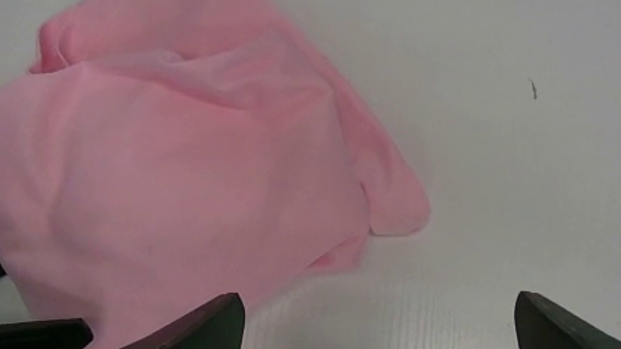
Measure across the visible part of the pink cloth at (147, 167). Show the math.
Real size: about 21.0 cm
Edges: (2, 263), (320, 54)
Apparent size = sqrt((320 - 2)^2 + (263 - 54)^2) = 381 px
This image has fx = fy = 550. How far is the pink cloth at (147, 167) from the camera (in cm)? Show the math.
Depth = focal length * real size / apparent size = 550 * 21.0 / 381 = 30.3 cm
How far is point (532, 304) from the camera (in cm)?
13.9
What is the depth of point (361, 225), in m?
0.30
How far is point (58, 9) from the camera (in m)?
0.34
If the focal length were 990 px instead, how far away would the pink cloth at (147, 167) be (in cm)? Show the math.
Depth = focal length * real size / apparent size = 990 * 21.0 / 381 = 54.6 cm
